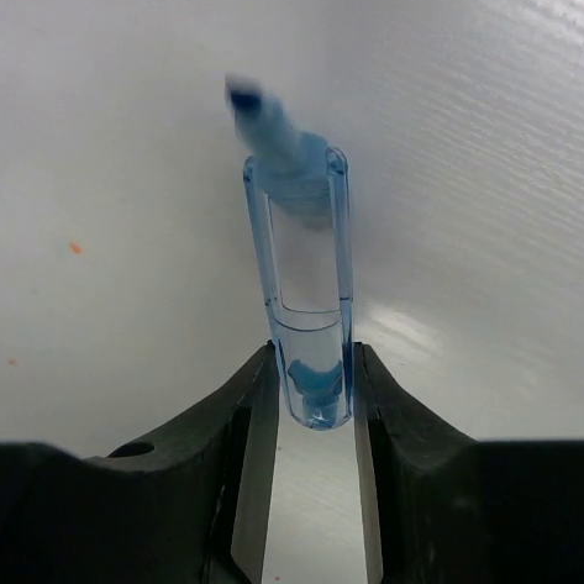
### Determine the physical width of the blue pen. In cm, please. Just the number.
3.3

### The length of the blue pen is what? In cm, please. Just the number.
10.8

